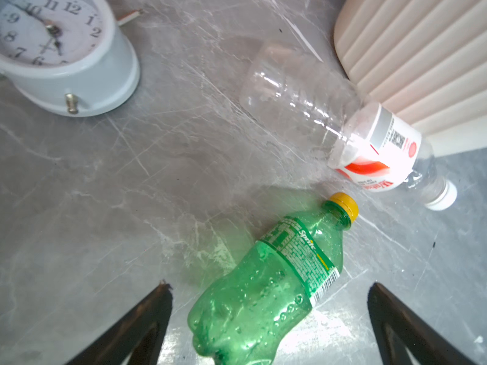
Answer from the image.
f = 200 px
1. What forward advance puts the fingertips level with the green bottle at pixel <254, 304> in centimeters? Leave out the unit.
2.2
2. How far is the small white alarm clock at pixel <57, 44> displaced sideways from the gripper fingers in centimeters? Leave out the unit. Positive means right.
-14.5
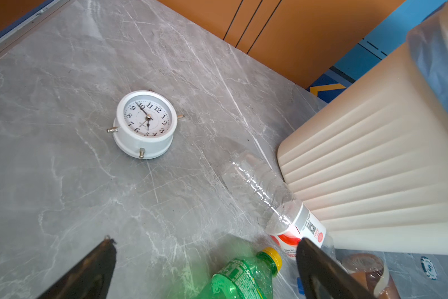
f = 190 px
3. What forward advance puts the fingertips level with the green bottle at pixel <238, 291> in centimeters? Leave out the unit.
5.0
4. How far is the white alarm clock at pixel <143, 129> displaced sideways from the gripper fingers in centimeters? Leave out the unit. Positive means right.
-8.3
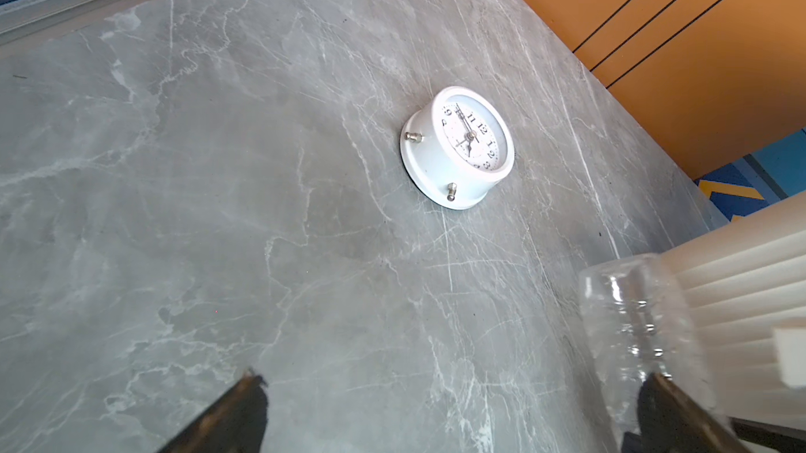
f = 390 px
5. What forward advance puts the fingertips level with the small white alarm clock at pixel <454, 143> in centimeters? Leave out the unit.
21.3
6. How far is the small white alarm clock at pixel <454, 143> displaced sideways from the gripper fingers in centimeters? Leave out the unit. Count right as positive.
0.3
